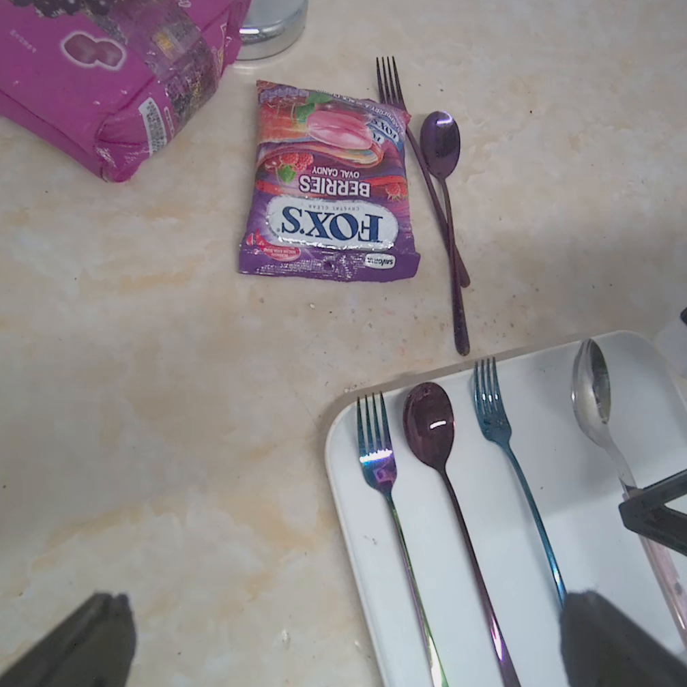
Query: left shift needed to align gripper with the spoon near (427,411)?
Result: No
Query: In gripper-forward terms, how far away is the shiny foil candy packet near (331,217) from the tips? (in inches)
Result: 10.3 in or so.
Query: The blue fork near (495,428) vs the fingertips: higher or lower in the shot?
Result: In the shot, the blue fork near (495,428) appears higher than the fingertips.
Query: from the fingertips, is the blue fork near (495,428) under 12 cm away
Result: No
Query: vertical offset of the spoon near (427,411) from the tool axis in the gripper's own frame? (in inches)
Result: For the arm to point straight at the spoon near (427,411), its up/down shift in the gripper's own frame is 3.5 in down.
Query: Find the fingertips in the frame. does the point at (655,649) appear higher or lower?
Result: In the frame, the point at (655,649) appears lower than the fingertips.
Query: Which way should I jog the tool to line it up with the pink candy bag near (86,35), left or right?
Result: Pretty sure it's left.
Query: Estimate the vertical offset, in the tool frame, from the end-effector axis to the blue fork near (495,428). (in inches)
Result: In the gripper's frame, the vertical correction needed to align with the blue fork near (495,428) is 4.5 in down.
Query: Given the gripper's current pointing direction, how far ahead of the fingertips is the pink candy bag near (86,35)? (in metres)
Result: 0.261 m ahead.
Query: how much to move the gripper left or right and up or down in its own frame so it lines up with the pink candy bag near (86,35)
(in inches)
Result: It's 5.7 in to the left and 4.5 in up.
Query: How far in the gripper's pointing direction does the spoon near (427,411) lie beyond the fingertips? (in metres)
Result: Estimated 0.184 m.
